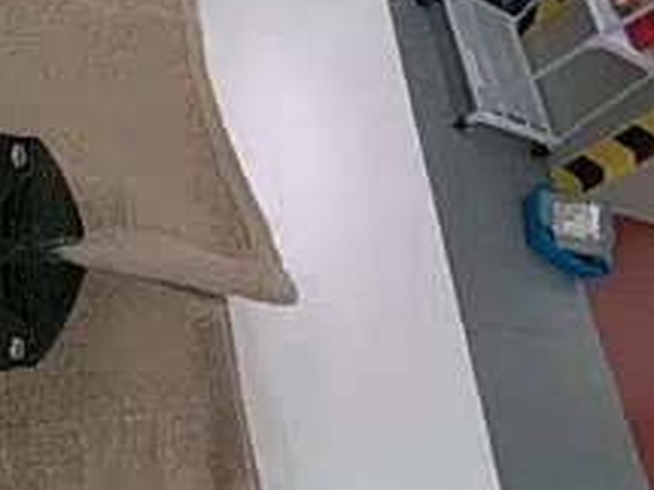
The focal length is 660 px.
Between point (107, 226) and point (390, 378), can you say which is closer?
point (107, 226)

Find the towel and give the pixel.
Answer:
[168,260]

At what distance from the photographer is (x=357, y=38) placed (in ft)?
1.569

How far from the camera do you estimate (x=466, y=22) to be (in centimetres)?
222.0

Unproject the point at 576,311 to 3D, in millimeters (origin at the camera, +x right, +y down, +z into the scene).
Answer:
(755, 204, 2028)

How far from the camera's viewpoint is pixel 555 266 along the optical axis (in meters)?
2.063

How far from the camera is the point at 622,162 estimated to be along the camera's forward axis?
2.109 metres

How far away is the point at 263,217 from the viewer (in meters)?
0.344

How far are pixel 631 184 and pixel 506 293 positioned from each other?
73.0cm

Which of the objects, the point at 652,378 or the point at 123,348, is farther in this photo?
the point at 652,378

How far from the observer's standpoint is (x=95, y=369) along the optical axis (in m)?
0.262

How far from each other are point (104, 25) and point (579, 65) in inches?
85.24

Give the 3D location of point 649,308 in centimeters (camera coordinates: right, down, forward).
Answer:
(111.6, 22.2, 232.2)

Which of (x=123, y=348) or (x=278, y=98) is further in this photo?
(x=278, y=98)

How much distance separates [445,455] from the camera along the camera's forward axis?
362mm

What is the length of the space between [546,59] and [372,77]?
6.803ft

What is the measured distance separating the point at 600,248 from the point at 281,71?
181.6 centimetres

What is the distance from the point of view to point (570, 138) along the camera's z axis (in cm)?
221.4
